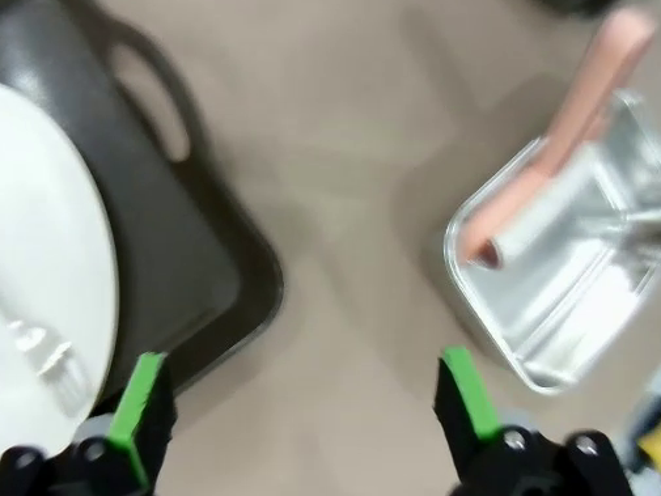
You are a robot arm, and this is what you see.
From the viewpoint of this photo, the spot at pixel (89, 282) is 23.1 centimeters away.
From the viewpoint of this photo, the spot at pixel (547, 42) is 32.2 centimeters away.
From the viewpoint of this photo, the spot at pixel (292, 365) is 27.5 centimeters away.
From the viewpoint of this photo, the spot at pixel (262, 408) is 27.0 centimeters away.
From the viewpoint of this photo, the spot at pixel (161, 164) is 26.1 centimeters away.
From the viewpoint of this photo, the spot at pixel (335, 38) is 28.8 centimeters away.
